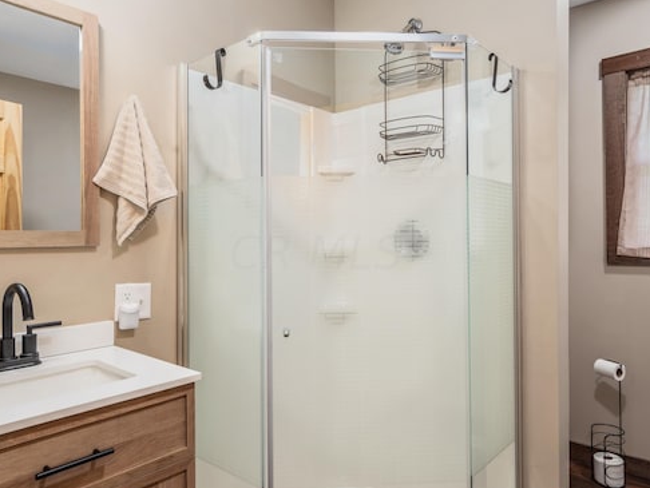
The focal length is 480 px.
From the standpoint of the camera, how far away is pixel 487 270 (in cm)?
182

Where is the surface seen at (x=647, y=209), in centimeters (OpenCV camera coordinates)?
(168, -18, 256)

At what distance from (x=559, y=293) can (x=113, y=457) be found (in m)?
1.63

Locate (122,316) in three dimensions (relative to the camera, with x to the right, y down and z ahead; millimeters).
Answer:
(-687, 245, 1620)

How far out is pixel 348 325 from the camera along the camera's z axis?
1.95 metres

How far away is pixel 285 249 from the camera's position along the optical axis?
5.64 ft

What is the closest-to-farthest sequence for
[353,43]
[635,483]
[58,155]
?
[58,155] < [353,43] < [635,483]

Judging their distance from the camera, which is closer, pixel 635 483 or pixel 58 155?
pixel 58 155

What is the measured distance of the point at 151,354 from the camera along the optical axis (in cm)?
174

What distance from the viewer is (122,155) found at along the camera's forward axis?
1.61 m

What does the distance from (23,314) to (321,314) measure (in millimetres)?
1022

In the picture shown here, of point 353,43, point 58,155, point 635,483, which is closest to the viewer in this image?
point 58,155

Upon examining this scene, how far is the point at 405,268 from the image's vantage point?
1.90 metres

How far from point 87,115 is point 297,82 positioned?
708 mm

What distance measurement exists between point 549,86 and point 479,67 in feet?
0.94

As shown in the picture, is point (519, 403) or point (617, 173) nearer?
point (519, 403)

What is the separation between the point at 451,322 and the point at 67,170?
1.44 m

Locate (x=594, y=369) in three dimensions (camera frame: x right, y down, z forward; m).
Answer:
(1.51, 0.71, 2.73)

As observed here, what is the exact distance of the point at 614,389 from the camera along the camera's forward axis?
2.69 metres

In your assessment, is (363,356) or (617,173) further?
(617,173)

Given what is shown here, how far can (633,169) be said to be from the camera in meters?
2.60

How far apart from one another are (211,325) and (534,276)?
50.2 inches

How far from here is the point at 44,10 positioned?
4.82 feet
